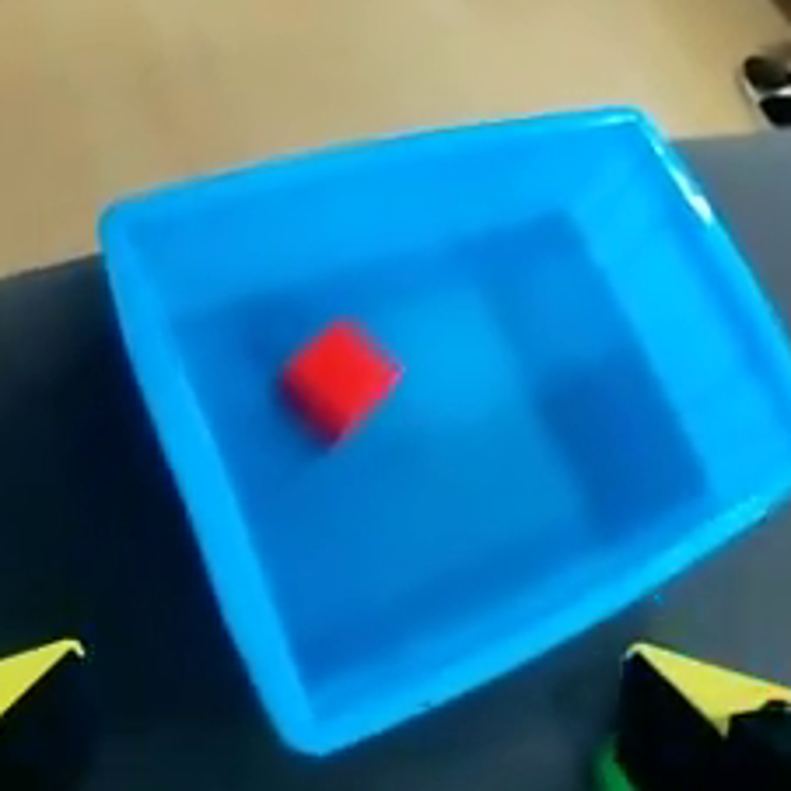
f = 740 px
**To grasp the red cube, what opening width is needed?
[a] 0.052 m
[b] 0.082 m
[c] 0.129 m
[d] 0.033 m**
[d] 0.033 m

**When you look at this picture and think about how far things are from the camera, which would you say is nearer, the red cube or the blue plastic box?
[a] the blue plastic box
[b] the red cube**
[b] the red cube

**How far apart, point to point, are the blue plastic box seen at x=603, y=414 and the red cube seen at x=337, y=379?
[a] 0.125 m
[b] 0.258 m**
[a] 0.125 m

